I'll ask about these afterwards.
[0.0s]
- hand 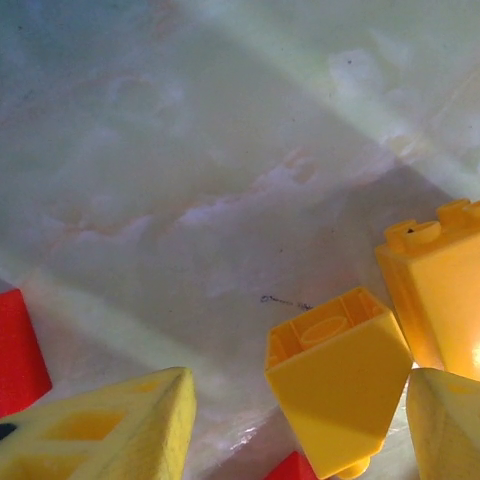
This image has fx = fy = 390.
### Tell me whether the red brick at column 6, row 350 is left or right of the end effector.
left

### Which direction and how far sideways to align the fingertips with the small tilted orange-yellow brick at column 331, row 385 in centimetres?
right by 0.7

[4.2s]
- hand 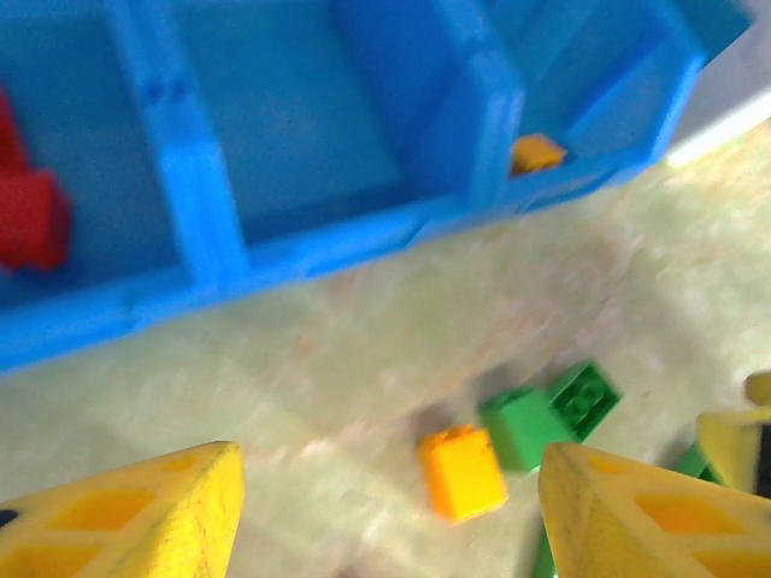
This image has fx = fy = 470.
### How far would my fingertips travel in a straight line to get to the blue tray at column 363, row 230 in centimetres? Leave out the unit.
17.0

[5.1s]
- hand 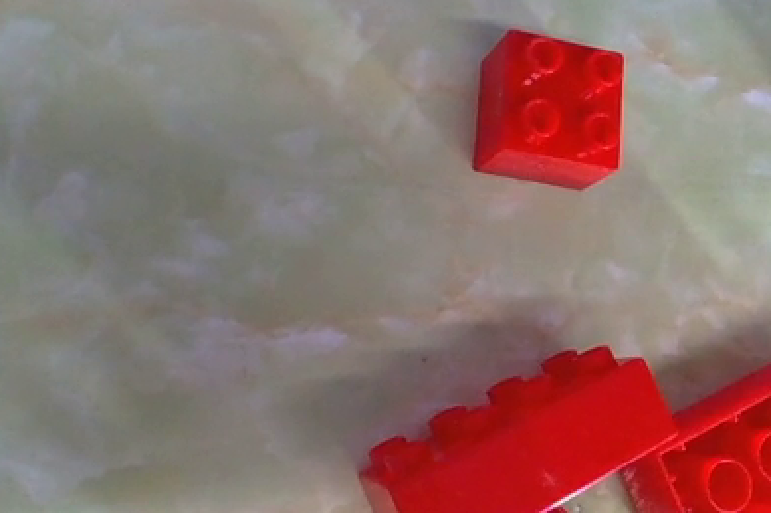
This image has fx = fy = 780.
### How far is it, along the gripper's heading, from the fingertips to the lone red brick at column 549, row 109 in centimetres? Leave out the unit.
11.2

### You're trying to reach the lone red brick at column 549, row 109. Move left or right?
right

